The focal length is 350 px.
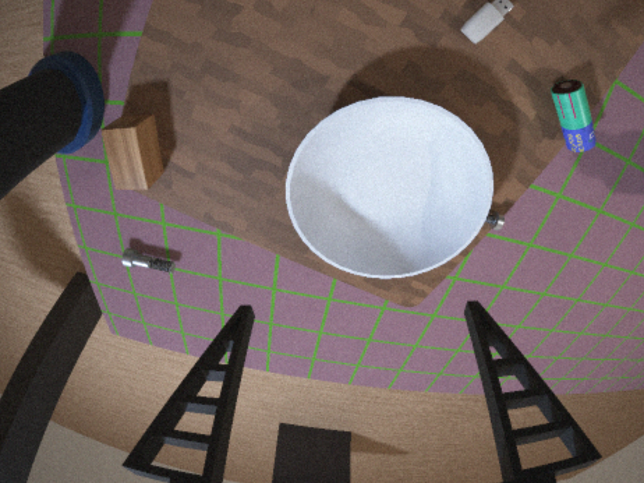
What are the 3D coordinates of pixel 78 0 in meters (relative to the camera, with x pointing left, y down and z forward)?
(0.198, -0.189, 0.186)

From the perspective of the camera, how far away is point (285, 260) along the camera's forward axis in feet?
1.074

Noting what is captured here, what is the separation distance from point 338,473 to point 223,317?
77.59 inches

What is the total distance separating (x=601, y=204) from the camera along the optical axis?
0.832 ft

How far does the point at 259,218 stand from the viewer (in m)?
0.300

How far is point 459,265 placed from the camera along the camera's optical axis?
314mm

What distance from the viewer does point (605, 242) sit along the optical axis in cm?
27.8

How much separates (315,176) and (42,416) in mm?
1477

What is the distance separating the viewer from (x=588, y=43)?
175mm

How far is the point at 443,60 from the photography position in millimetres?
206

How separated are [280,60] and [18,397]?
4.607 ft

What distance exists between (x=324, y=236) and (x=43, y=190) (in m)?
1.398

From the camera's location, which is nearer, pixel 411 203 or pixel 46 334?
pixel 411 203

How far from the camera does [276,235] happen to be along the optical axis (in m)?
0.310

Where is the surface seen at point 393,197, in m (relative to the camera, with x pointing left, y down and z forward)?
(-0.056, -0.035, 0.272)
